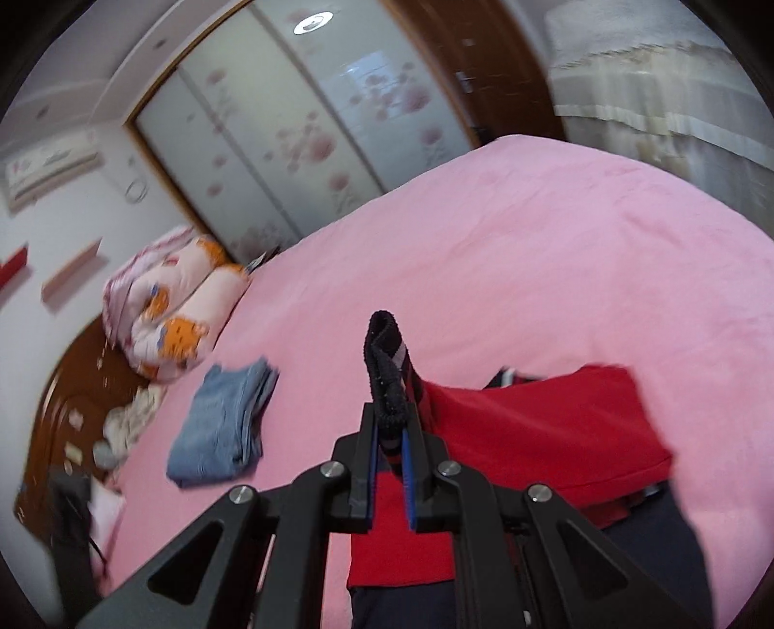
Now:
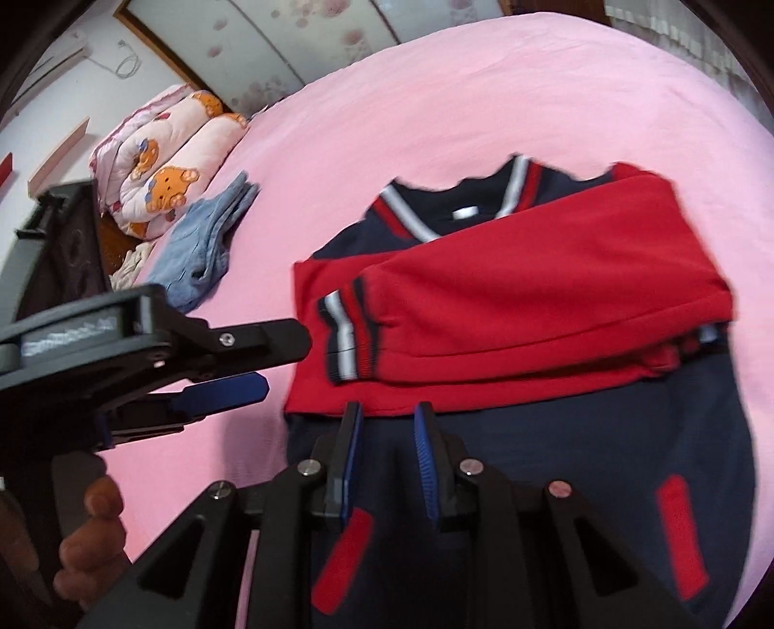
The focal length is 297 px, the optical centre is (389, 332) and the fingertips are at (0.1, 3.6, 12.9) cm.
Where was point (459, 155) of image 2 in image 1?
[456, 369]
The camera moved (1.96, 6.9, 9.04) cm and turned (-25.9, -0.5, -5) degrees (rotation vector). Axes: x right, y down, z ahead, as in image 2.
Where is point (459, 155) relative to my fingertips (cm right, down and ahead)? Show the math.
Match in image 1: (456, 369)
Lens distortion: too large to triangulate
Estimated depth ≈ 25.7 cm
Right of the camera ≈ 7.2 cm
Down from the camera ≈ -18.1 cm
Offset = (right, down, depth) - fingertips = (7.2, -18.1, 25.7) - (0.1, 3.6, 12.9) = (7.1, -21.7, 12.8) cm
Would closing now pinch that exact spot? no
